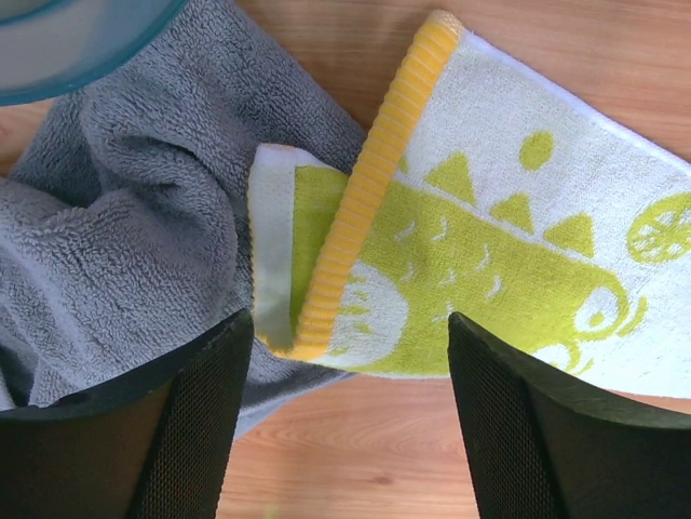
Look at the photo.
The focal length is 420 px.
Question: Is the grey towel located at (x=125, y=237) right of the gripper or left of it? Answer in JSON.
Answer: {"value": "left"}

